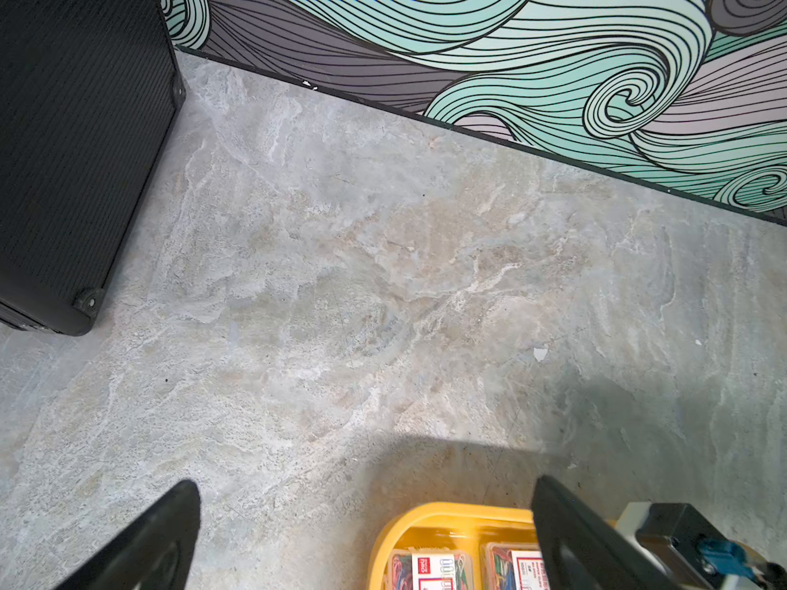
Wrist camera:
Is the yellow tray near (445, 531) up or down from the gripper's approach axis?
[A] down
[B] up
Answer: A
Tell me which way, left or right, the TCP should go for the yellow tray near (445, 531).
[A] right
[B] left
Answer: A
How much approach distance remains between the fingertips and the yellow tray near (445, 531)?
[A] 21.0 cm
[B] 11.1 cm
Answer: B
